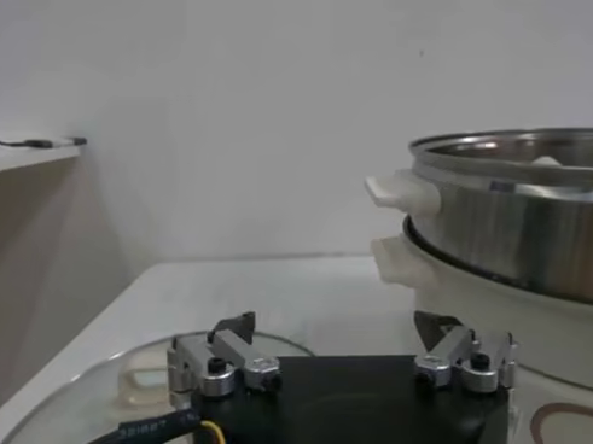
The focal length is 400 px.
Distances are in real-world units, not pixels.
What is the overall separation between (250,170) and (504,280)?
19.05 inches

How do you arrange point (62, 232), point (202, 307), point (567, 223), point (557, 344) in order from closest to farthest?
point (567, 223) < point (557, 344) < point (202, 307) < point (62, 232)

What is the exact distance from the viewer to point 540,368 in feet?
0.77

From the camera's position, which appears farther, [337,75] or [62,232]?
[62,232]

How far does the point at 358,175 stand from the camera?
645 mm

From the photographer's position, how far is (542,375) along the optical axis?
0.768ft

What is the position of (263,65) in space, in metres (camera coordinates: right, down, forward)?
(-0.049, -0.237, 0.608)

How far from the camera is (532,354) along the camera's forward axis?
0.23 metres

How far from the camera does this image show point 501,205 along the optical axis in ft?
0.73

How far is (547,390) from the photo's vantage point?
0.23 m

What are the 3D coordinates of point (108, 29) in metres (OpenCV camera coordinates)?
(-0.283, -0.290, 0.610)

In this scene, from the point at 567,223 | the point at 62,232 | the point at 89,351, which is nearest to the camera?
the point at 567,223

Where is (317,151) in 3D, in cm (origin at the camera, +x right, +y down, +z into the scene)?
(3.4, -11.3, 63.9)

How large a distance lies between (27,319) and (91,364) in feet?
1.48

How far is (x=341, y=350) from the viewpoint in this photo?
42.8 cm

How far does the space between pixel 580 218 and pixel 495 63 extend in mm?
475

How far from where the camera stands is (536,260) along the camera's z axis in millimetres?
215

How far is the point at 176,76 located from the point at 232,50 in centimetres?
9.6

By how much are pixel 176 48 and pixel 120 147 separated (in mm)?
184

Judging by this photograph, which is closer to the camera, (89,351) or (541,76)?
(89,351)

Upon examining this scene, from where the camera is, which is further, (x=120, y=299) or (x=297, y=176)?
(x=297, y=176)

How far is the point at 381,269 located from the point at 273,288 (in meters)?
0.30

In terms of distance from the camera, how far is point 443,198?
26.2 cm
